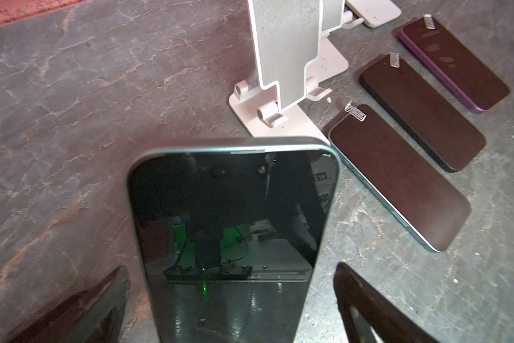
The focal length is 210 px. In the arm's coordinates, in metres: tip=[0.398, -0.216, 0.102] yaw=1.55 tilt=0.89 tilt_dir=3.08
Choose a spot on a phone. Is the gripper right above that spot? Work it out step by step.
Phone: at (226, 230)
Where the gripper would land: (229, 277)
Offset right in the picture ~ -0.002 m
Offset up in the picture ~ 0.016 m
Picture right, in the arm's axes = (cos(yaw), sin(yaw)) = (cos(1.55), sin(1.55)) = (0.021, 1.000)
Picture up, in the arm's axes = (-sin(yaw), cos(yaw)) = (-1.000, 0.021)
Move = offset right * picture right + offset up * picture up = -0.002 * (0.021, 1.000) + 0.016 * (-1.000, 0.021) = (-0.016, -0.002) m
Goal = tip + move = (0.398, -0.216) + (-0.016, -0.002) = (0.382, -0.218) m
Length of the move = sqrt((-0.016)**2 + (-0.002)**2) = 0.016 m
Lined up (within 0.02 m)? 0.016 < 0.02, so yes
